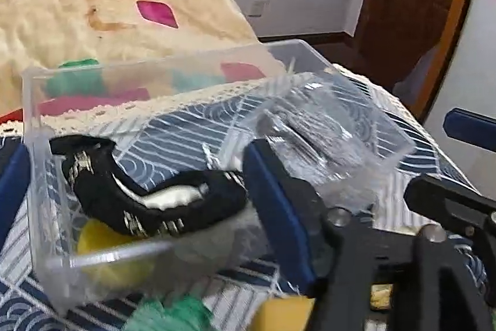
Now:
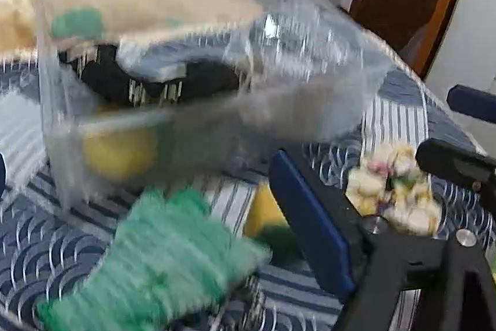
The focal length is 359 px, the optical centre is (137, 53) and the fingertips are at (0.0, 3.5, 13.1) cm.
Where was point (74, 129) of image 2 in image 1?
[65, 262]
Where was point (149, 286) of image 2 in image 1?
out of view
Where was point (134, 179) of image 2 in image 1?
[131, 286]
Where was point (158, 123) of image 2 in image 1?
[156, 252]
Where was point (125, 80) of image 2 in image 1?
[120, 206]
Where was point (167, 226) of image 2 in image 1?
out of view
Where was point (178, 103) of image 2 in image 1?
[176, 235]
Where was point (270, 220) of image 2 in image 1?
out of view
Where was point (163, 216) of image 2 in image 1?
[162, 329]
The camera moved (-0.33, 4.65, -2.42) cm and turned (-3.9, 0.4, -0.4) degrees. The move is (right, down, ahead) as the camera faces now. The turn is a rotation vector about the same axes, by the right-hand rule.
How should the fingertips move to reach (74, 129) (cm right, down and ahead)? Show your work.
Same point in image 1: (65, 262)
Lens distortion: too large to triangulate
Depth ≈ 16.5 cm
Right of the camera = (x − centre x) × depth / focal length = (74 − 137) × 16.5 / 359 = -2.9 cm
Down from the camera = (y − centre y) × depth / focal length = (129 − 53) × 16.5 / 359 = 3.5 cm
From the fingertips = (right, down, depth) − fingertips = (-2.9, 3.5, 16.5) − (0.0, 3.5, 13.1) = (-2.9, 0.0, 3.4) cm
Between the fingers? no
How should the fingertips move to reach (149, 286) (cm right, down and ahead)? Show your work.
Same point in image 1: out of view, so can't triangulate
Depth ≈ 14.3 cm
Right of the camera ≈ 0.5 cm
Down from the camera ≈ 11.0 cm
From the fingertips = (right, down, depth) − fingertips = (0.5, 11.0, 14.3) − (0.0, 3.5, 13.1) = (0.5, 7.5, 1.2) cm
Between the fingers? no
